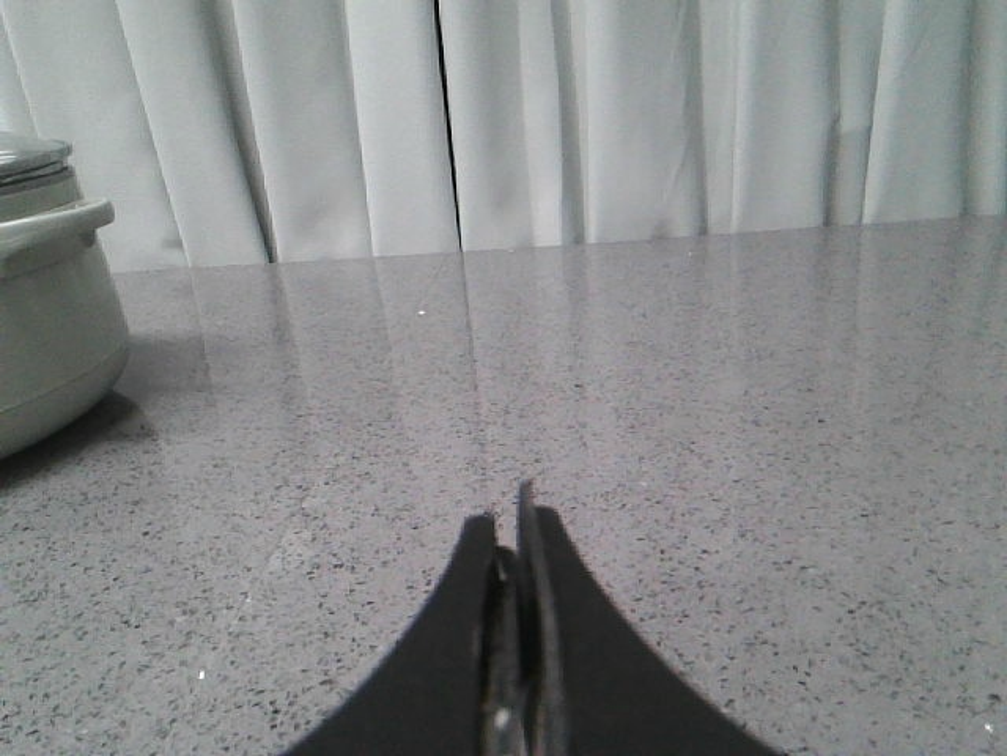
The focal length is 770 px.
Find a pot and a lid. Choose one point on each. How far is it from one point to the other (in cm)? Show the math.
Pot: at (65, 337), depth ≈ 39.8 cm
Lid: at (25, 156), depth ≈ 39.0 cm
Difference in the image plane ≈ 9.1 cm
Depth difference = 39.8 − 39.0 = 0.8 cm
Total distance = √(difference in the image plane² + depth difference²) = √(9.1² + 0.8²) = 9.1 cm
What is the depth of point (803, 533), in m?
0.292
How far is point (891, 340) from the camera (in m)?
0.464
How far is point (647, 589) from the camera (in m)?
0.268
